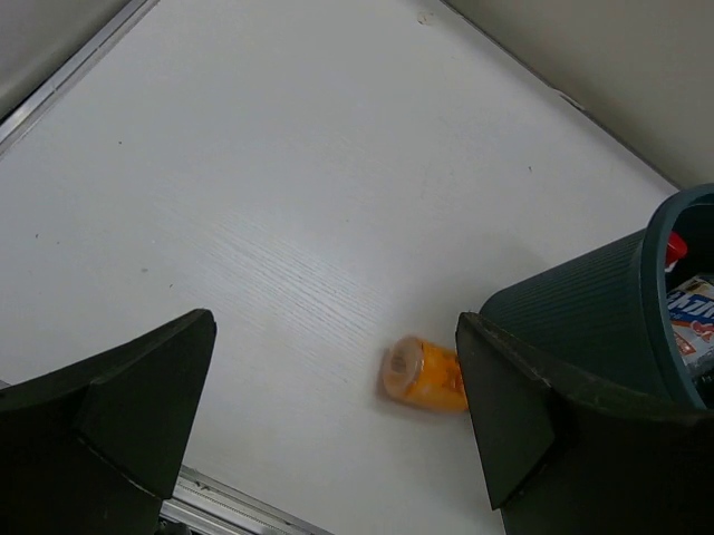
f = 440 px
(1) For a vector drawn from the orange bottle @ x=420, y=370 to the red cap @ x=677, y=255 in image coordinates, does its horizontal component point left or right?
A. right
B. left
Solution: A.
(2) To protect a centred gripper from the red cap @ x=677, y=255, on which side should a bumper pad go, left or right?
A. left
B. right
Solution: B.
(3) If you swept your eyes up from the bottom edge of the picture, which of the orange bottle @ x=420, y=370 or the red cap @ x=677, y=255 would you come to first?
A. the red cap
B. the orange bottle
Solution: B.
